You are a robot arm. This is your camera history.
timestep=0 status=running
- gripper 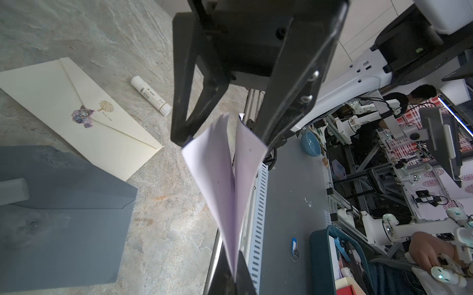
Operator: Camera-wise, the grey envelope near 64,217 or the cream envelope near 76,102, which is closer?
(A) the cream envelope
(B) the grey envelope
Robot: B
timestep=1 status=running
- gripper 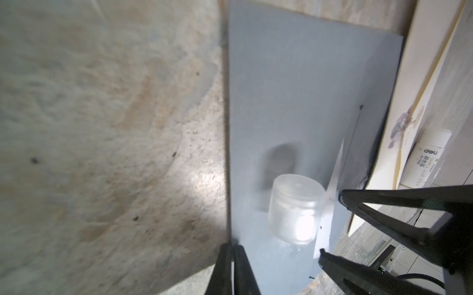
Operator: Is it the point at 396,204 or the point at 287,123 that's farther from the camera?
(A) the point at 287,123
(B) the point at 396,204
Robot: B
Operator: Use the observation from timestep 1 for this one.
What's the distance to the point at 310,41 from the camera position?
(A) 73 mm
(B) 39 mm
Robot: A
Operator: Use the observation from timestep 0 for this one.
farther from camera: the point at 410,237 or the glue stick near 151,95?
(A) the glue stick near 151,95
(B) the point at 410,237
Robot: B
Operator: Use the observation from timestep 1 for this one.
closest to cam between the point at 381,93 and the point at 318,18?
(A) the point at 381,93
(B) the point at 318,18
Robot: B
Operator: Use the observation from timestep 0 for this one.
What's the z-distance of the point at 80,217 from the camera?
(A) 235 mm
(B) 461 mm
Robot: A
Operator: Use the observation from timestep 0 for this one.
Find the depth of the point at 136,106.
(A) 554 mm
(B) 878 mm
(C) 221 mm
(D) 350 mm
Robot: D
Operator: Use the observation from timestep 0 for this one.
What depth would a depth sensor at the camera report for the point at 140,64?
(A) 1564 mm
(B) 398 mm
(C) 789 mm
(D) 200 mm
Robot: B
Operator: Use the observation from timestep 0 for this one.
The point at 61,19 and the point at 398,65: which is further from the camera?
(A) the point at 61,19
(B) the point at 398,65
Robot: A
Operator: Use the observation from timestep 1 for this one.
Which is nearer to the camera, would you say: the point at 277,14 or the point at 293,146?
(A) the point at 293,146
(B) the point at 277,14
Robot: B
